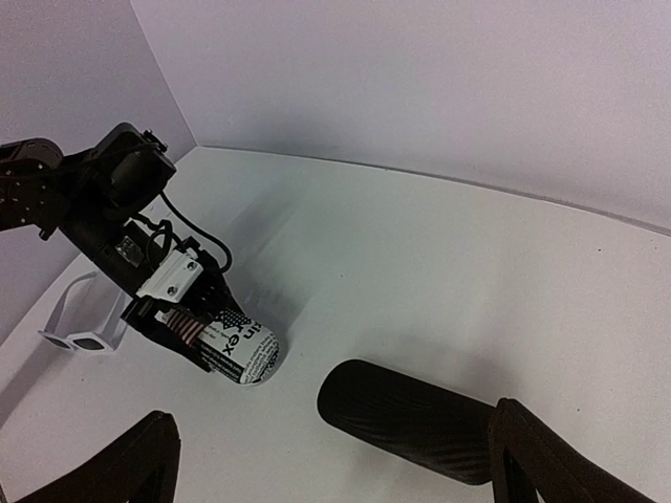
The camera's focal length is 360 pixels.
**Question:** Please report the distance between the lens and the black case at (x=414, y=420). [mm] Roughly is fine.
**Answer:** The range from the camera to the black case at (x=414, y=420) is 239 mm.

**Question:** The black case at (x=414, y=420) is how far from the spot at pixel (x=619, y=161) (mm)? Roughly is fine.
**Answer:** Between the spot at pixel (x=619, y=161) and the black case at (x=414, y=420), the distance is 370 mm.

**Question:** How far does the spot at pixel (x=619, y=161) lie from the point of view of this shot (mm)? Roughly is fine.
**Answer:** Measured from the camera, the spot at pixel (x=619, y=161) is 319 mm away.

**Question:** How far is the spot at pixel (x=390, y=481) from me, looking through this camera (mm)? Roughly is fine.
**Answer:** Along the camera's viewing axis, the spot at pixel (x=390, y=481) is 239 mm out.

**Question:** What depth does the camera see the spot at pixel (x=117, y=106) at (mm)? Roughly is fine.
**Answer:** In this image, the depth of the spot at pixel (x=117, y=106) is roughly 608 mm.

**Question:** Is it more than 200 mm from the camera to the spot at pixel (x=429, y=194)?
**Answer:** yes

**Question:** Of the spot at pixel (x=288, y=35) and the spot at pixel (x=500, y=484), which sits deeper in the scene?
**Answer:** Of the spot at pixel (x=288, y=35) and the spot at pixel (x=500, y=484), the one sitting further away is the spot at pixel (x=288, y=35).

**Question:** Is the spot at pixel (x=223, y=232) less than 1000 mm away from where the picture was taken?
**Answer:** yes

